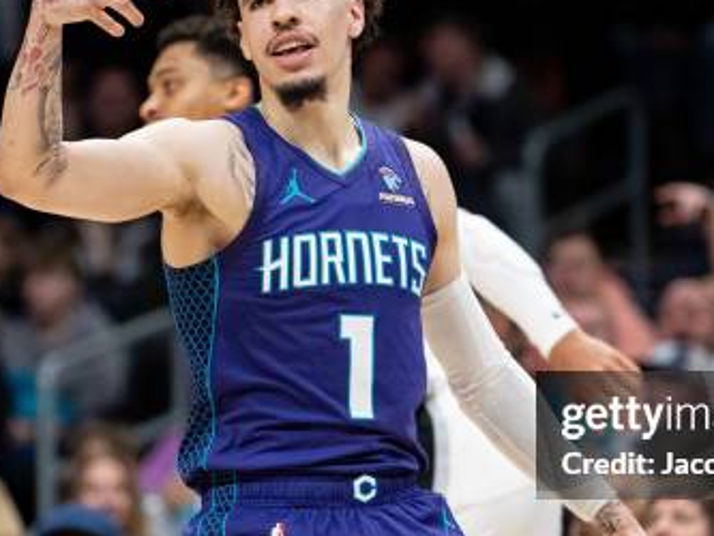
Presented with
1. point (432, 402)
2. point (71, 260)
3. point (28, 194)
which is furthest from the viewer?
point (71, 260)

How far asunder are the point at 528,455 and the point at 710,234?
11.5 meters

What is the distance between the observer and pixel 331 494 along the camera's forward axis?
39.2 feet

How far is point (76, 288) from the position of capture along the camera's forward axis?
85.6 feet

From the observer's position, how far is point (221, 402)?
39.7 feet

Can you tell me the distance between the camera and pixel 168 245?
12183 millimetres

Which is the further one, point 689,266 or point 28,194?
point 689,266

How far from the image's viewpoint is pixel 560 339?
575 inches

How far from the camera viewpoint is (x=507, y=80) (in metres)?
27.8

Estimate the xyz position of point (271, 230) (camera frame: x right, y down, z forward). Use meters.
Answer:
(-0.19, -0.08, 12.04)

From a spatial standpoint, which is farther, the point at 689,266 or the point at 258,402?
the point at 689,266

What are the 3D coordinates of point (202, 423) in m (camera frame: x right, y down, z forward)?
(-0.34, 0.34, 12.21)

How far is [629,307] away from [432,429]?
359 inches

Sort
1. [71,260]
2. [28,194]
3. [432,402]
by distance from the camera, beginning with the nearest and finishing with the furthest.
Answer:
1. [28,194]
2. [432,402]
3. [71,260]

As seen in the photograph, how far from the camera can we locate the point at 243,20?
12.6 metres

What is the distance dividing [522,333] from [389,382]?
3.86 meters

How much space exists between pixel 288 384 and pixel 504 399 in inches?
49.0

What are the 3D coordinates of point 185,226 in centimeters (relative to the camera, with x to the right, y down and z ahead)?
(-37, -9, 1210)

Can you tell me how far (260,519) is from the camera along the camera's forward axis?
11.9m

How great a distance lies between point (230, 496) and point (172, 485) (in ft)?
37.4

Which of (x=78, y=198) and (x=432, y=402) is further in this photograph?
(x=432, y=402)

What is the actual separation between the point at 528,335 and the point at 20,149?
143 inches

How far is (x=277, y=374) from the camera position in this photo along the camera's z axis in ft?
39.3
